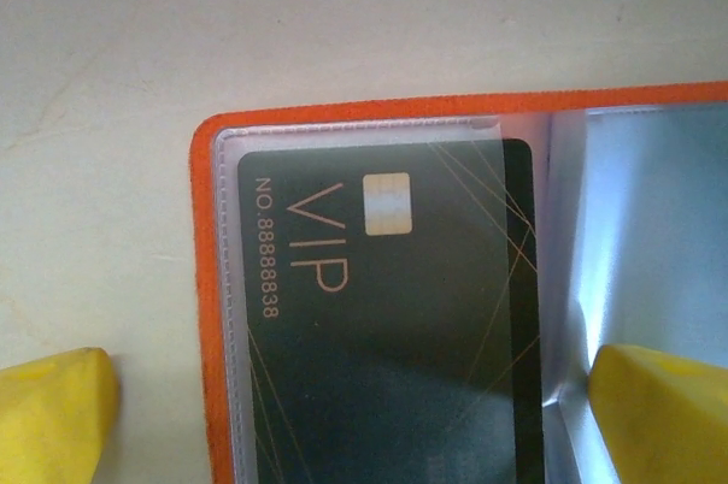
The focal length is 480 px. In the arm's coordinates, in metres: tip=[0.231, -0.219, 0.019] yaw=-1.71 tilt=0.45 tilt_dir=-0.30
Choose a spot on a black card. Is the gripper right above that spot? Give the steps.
Black card: pixel (392, 291)
Spot straight below the gripper: (350, 371)
Gap right in the image ≈ 0.008 m
Gap up in the image ≈ 0.016 m
Image right, in the arm's axes = (cos(yaw), sin(yaw)) = (cos(-1.71), sin(-1.71)) = (-0.139, -0.990)
Image up, in the arm's axes = (-sin(yaw), cos(yaw)) = (0.990, -0.139)
Move = gap right × image right + gap up × image up = 0.008 × (-0.139, -0.990) + 0.016 × (0.990, -0.139) = (0.015, -0.010) m
Target = tip + move = (0.231, -0.219) + (0.015, -0.010) = (0.246, -0.229) m
Distance to move = √(0.015² + (-0.010)²) = 0.018 m
Lined up (within 0.02 m)? 0.018 < 0.02, so yes
